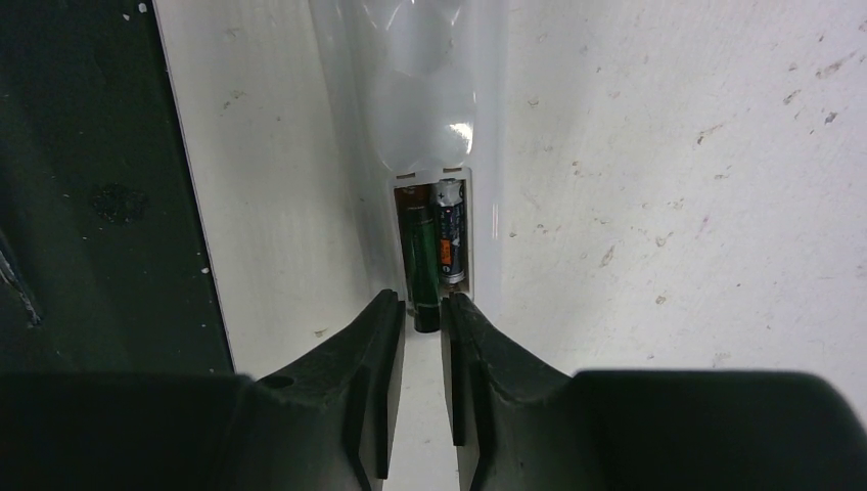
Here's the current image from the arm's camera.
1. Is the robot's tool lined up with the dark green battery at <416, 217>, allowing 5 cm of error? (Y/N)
Y.
